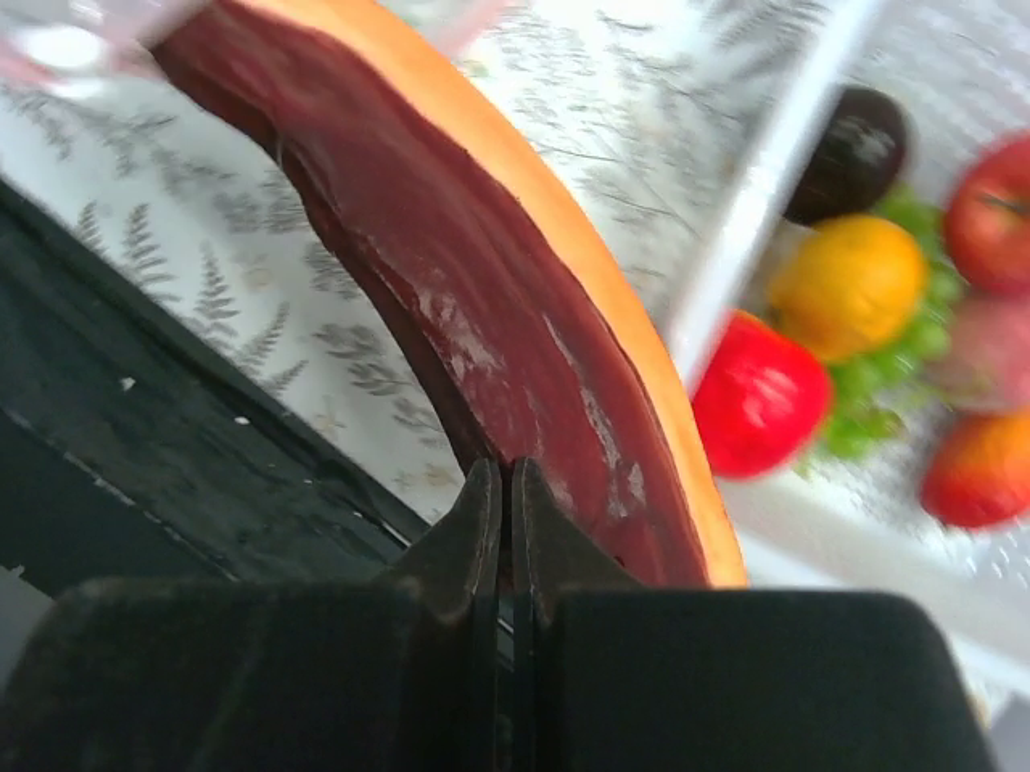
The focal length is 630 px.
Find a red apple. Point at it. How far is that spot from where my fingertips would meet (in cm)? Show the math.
Where the fingertips would meet: pixel (509, 474), depth ≈ 14.9 cm
Red apple: pixel (988, 209), depth ≈ 28.8 cm
Forward = object depth − fingertip depth = 28.8 − 14.9 = 13.9 cm
Right of the fingertips ≈ 22.0 cm
Down from the fingertips ≈ -10.4 cm
Distance = √(forward² + right² + down²) = √(13.9² + 22.0² + (-10.4)²) = 28.0 cm
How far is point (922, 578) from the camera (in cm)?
40.6
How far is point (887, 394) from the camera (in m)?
0.375
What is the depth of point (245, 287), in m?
0.288
